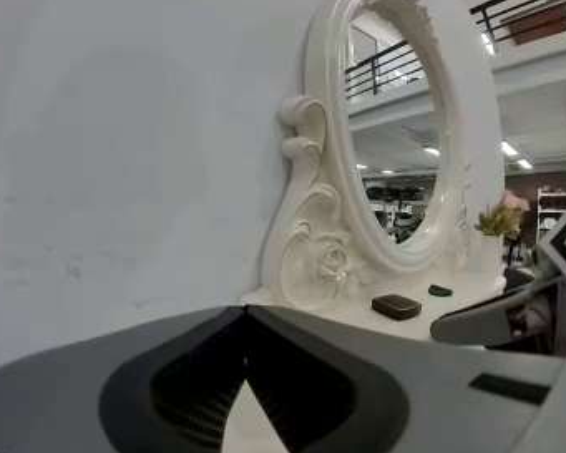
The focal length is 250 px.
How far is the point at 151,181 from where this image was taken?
280 millimetres

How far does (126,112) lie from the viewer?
9.81 inches

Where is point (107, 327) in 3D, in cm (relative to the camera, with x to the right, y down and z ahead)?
(-21.7, 14.0, 27.1)

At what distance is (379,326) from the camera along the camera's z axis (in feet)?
1.258

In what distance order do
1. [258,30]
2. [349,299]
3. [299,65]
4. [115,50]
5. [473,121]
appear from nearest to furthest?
[115,50] → [258,30] → [299,65] → [349,299] → [473,121]

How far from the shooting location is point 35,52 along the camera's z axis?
0.166 meters

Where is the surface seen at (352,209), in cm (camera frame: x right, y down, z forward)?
(11.1, -2.5, 39.8)

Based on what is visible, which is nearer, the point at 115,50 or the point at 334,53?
the point at 115,50

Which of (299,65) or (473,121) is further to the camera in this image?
(473,121)

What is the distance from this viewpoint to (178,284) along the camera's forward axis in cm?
31.5

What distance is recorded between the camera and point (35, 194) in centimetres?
20.6

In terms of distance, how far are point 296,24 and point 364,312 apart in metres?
0.524

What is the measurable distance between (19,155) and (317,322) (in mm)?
347

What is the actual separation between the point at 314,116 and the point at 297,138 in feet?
0.133

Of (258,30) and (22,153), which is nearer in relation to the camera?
(22,153)

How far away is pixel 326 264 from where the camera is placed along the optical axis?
0.369 meters

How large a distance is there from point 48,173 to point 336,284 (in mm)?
427

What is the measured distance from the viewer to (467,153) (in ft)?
2.165

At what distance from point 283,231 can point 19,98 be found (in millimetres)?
388

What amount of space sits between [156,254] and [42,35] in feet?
1.082

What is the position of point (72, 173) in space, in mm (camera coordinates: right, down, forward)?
(-246, -53, 227)

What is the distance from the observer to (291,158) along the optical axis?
1.204 ft

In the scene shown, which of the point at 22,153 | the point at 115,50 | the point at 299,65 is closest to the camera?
the point at 22,153
